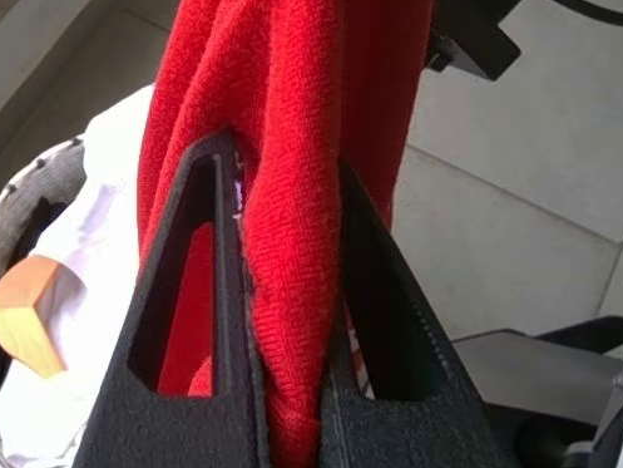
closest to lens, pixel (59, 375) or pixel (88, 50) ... pixel (59, 375)
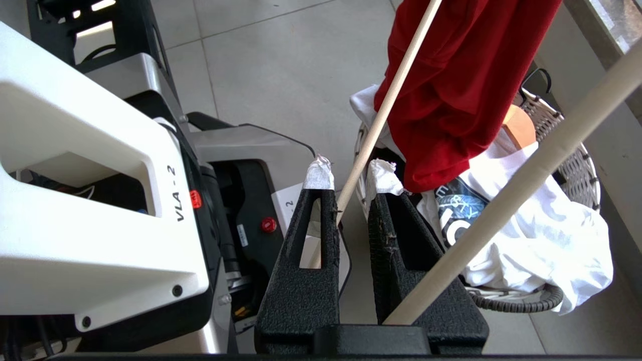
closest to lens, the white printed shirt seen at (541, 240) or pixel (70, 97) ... pixel (70, 97)
